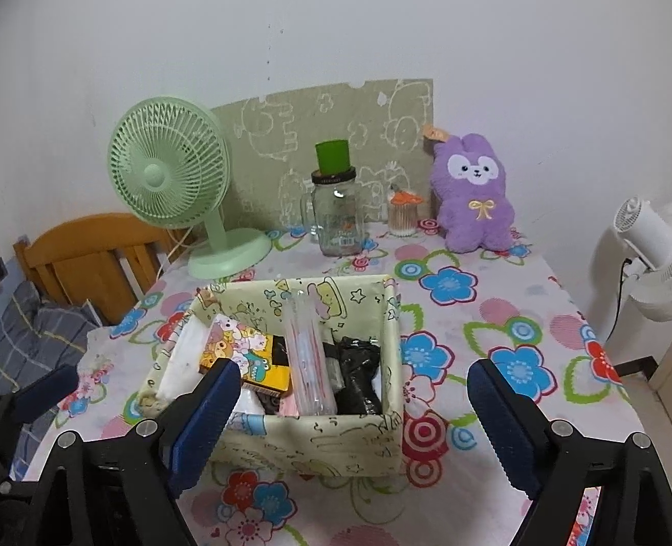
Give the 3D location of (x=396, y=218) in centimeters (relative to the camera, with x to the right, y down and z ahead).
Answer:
(10.7, -9.6, 54.6)

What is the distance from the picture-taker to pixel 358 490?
0.206m

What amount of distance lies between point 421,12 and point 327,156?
0.337 m

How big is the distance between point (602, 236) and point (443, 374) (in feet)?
2.133

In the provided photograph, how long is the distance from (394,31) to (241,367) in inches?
22.44

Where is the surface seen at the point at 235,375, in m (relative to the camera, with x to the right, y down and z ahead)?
(-0.037, 0.037, 0.108)

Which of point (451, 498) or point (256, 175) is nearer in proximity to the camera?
point (451, 498)

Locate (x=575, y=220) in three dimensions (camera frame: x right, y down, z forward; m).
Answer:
(0.552, -0.124, 0.569)

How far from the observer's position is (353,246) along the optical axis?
51.3 cm

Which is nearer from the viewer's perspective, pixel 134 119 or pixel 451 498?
pixel 451 498

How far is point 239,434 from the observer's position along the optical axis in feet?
0.606

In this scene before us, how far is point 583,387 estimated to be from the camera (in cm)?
23.3

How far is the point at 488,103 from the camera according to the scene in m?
0.481

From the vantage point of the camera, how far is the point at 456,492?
18.9 centimetres

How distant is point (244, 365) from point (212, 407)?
15.3 centimetres

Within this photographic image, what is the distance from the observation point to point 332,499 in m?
0.203

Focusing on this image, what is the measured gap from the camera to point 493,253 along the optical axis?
474 millimetres

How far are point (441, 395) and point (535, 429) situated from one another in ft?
0.746

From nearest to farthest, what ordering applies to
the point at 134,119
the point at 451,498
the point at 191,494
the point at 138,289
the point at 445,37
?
1. the point at 451,498
2. the point at 191,494
3. the point at 134,119
4. the point at 445,37
5. the point at 138,289

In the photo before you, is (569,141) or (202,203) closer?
(202,203)

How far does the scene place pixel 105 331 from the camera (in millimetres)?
599

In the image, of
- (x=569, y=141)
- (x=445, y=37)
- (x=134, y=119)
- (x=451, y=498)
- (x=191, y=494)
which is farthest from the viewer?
(x=569, y=141)

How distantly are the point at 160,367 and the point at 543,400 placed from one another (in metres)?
0.347
